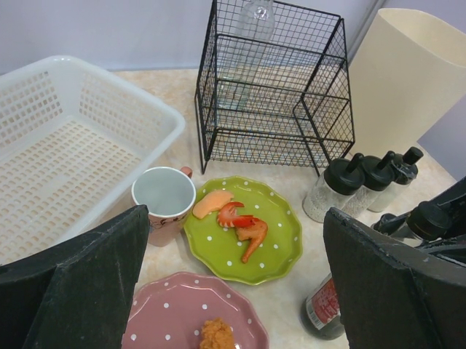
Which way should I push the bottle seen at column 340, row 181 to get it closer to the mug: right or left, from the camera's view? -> Left.
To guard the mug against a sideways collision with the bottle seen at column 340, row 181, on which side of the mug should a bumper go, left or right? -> Right.
